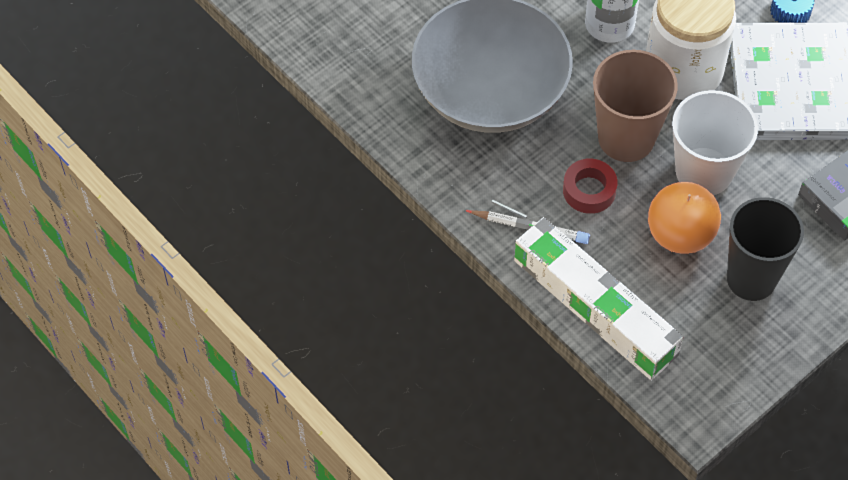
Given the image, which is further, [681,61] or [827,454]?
[827,454]

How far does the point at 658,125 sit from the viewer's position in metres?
1.879

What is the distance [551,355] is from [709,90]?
2.068ft

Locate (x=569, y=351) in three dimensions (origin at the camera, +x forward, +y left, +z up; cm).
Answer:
(183.3, -14.2, -10.9)

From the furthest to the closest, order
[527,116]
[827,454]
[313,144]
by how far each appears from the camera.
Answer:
[313,144] > [827,454] > [527,116]

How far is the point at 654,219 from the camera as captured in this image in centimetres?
184.9

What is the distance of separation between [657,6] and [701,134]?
13.9 cm

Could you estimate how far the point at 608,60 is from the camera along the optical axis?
6.178 ft

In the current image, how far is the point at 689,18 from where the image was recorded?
74.24 inches

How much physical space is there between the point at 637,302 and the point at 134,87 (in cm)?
113.8

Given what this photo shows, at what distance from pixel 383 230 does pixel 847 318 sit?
892mm

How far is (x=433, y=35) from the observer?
1.968m

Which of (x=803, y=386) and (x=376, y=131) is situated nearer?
(x=803, y=386)

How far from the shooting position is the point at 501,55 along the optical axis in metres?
1.998

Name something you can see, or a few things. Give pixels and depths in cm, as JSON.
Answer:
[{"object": "bowl", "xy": [492, 63], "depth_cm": 199.5}]

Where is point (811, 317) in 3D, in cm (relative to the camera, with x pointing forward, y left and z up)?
(184.6, -38.0, -7.6)

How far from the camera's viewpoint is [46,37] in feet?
9.068

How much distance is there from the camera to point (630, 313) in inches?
70.97
